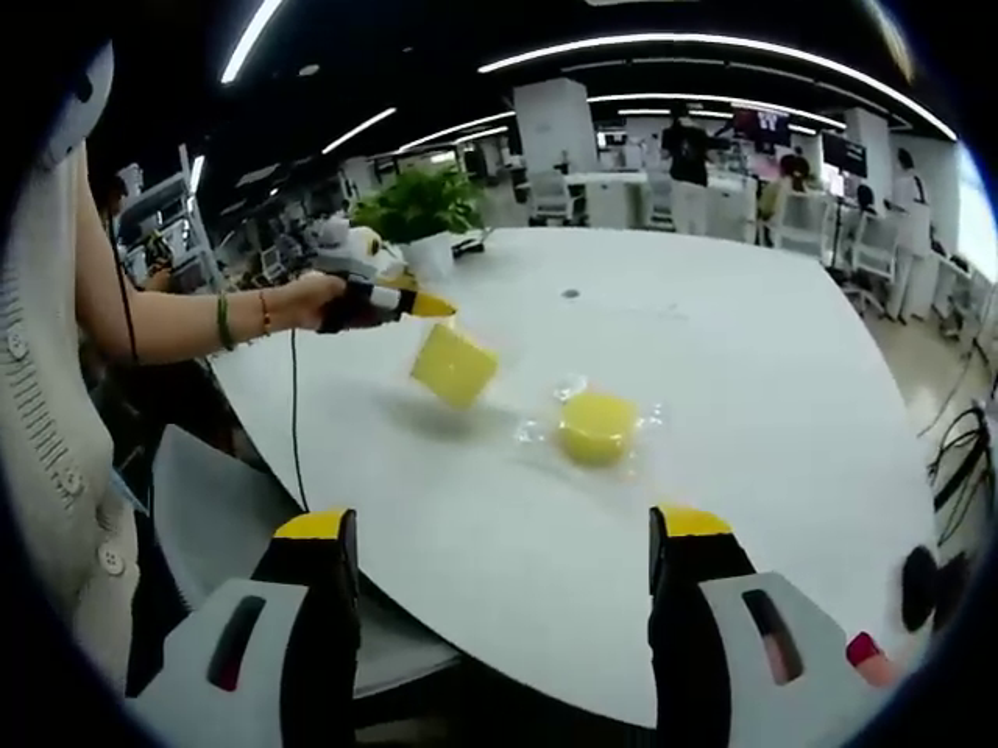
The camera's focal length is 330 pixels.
Do you think the square yellow silicone block near x=452, y=366 or the potted plant near x=417, y=211 is closer to the camera?
The square yellow silicone block
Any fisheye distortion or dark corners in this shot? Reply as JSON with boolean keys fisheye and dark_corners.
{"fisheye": true, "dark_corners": true}
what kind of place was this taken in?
an open-plan office
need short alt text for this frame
Gripper view of a person handling yellow blocks
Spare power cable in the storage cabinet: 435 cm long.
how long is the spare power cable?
435 cm
Edge to edge, how wide is the square yellow silicone block near x=452, y=366?
92mm
